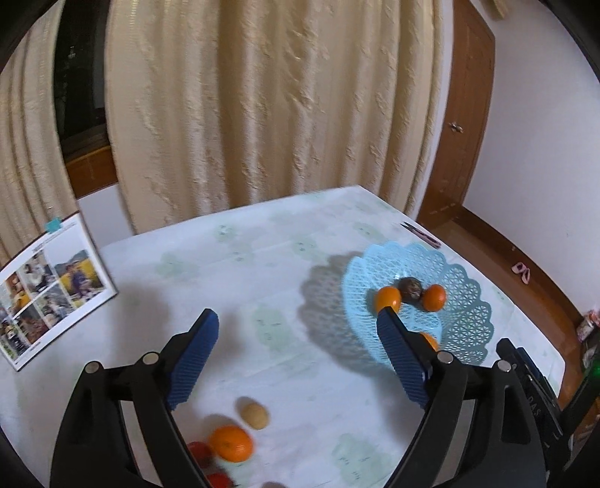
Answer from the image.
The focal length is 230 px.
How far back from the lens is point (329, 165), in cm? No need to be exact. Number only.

81

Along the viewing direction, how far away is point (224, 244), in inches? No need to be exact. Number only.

15

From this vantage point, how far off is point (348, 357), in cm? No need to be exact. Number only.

24

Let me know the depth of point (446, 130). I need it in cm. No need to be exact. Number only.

114

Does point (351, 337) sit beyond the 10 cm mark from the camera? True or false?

true

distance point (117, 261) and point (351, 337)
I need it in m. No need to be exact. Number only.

0.39

